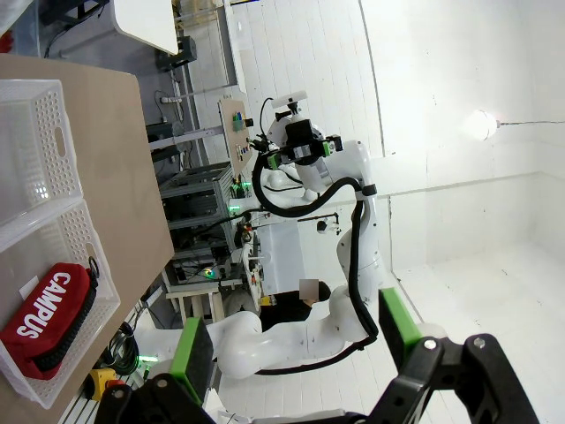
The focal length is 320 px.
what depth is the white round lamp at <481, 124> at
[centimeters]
286.8
